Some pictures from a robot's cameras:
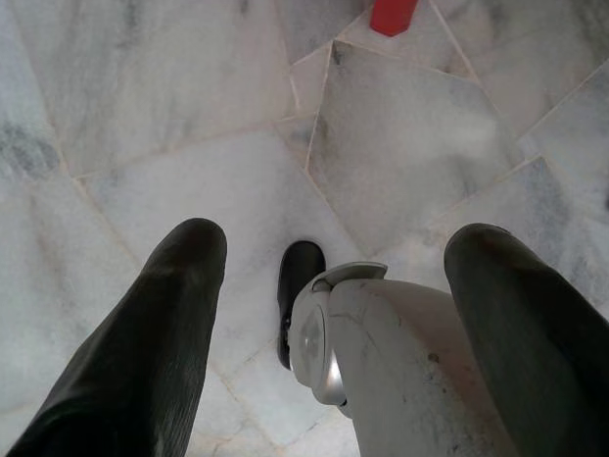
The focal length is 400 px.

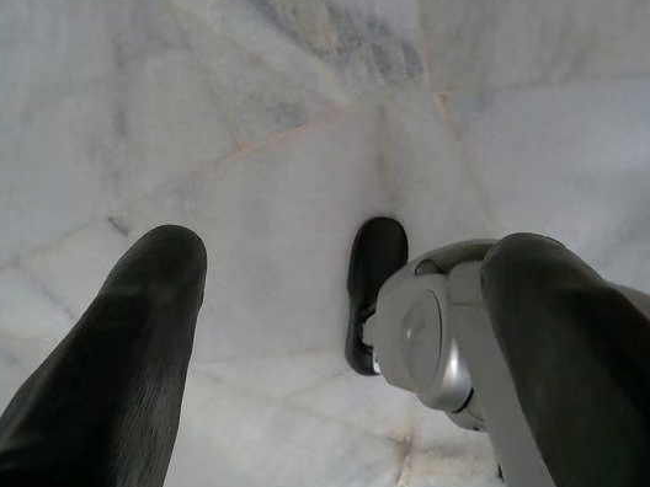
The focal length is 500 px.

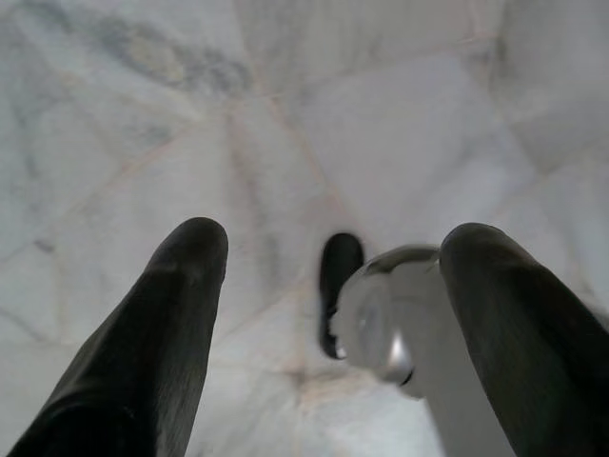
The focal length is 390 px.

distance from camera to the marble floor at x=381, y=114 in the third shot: 0.623 metres
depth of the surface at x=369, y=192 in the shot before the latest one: 0.636 metres
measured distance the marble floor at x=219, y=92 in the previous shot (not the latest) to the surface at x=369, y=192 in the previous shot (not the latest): 0.226 metres
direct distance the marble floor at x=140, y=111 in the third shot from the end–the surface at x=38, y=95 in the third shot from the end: 0.152 metres
